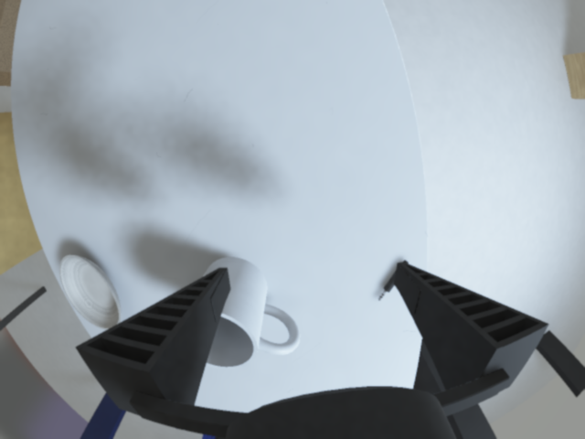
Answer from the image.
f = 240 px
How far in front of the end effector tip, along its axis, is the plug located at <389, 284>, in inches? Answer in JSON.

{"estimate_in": 3.0}

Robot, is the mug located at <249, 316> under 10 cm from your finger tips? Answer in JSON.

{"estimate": true}

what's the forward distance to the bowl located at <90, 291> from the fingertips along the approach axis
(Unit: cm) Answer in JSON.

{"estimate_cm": 7.8}

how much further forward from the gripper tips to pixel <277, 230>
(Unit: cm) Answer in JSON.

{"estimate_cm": 8.1}

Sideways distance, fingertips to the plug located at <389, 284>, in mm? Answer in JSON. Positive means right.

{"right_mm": 85}

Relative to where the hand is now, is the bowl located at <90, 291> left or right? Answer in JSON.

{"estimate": "left"}

